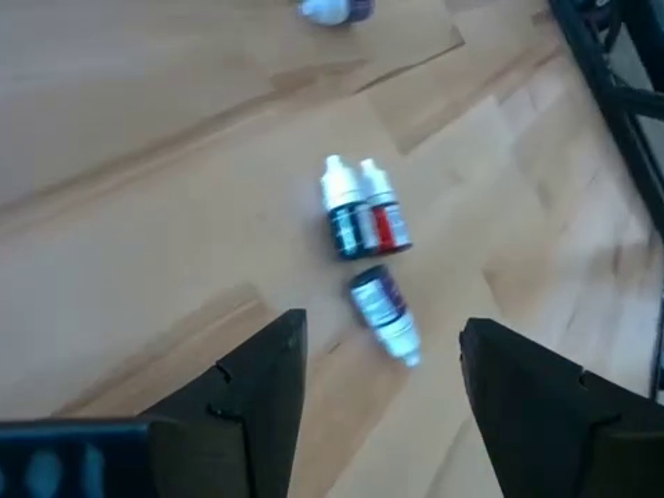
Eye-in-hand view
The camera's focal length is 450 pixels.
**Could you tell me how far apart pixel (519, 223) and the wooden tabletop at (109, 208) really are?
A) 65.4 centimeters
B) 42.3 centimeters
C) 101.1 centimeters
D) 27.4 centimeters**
D

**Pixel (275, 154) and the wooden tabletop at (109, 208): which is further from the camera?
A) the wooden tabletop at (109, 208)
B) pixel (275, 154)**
B

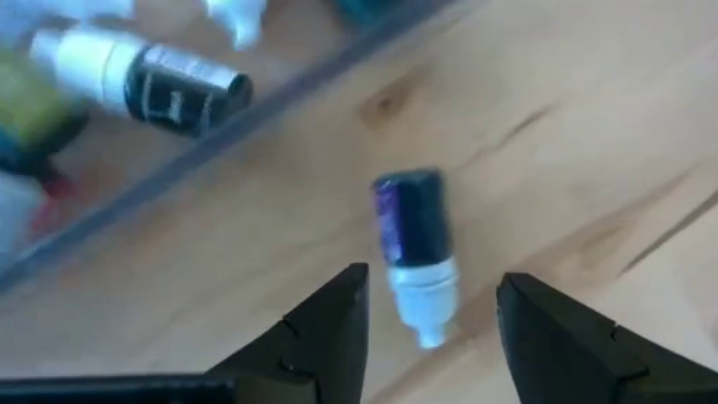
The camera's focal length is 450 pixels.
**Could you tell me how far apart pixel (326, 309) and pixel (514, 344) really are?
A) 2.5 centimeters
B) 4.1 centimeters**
B

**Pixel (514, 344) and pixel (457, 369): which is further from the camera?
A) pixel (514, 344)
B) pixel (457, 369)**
B

